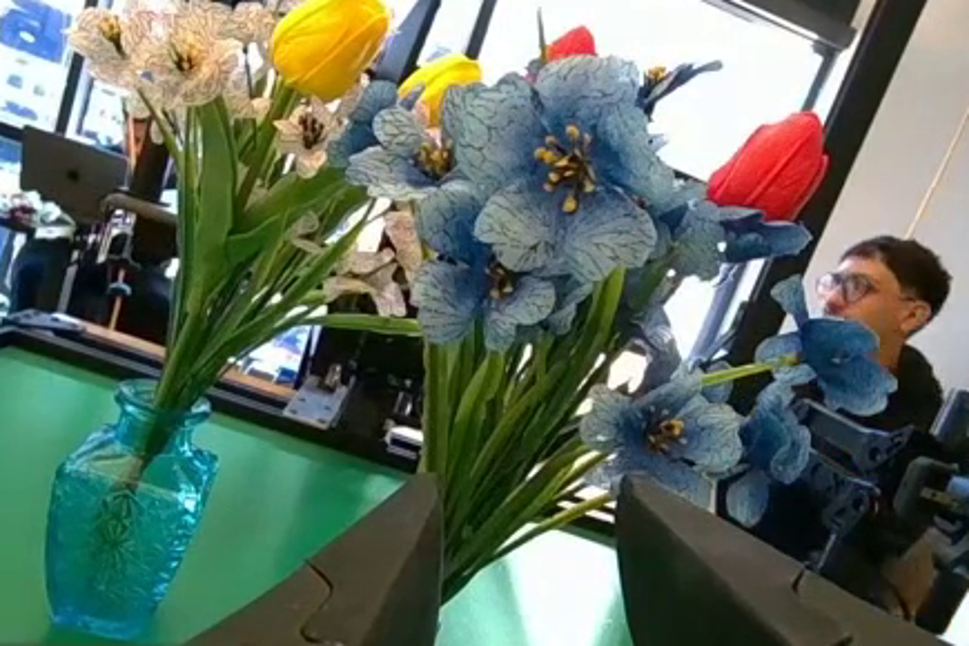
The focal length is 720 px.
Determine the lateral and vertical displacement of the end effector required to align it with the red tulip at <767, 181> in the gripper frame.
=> You'd go 3.4 inches right and 1.5 inches up.
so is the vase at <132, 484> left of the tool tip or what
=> yes
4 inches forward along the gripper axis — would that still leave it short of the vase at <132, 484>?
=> yes
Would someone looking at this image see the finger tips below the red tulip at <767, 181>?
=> Yes.
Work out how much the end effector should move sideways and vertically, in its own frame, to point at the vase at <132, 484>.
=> It's 6.5 inches left and 4.2 inches down in the gripper's frame.
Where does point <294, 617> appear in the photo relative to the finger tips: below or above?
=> In the photo, point <294, 617> is below the finger tips.
